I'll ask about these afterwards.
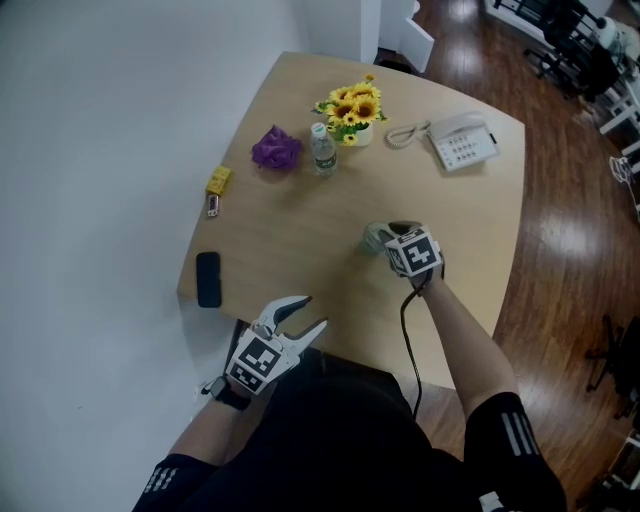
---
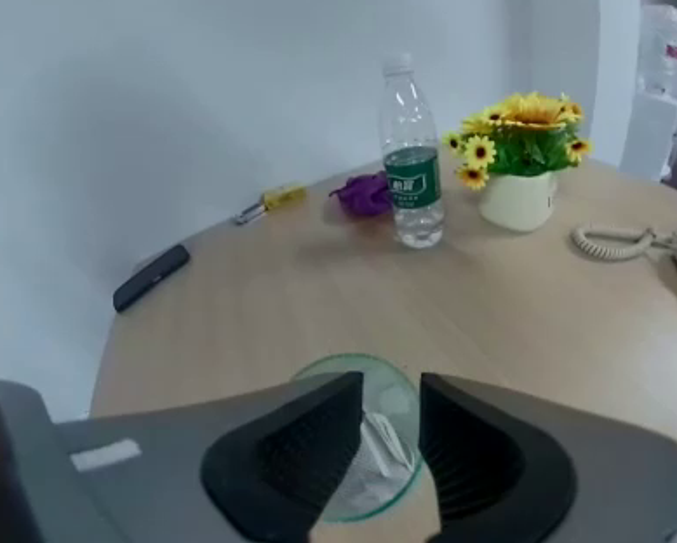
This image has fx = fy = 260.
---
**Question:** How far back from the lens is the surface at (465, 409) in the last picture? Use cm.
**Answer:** 7.2 cm

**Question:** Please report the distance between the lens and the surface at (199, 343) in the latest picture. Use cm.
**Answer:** 33.1 cm

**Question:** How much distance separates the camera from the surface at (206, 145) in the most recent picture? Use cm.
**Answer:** 50.6 cm

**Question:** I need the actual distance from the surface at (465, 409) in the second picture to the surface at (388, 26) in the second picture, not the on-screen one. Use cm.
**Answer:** 73.1 cm

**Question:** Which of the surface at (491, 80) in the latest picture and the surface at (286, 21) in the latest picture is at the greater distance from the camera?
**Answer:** the surface at (491, 80) in the latest picture

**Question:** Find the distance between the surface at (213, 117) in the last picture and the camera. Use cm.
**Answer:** 48.1 cm

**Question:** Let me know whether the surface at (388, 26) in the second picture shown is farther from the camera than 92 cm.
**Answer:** no

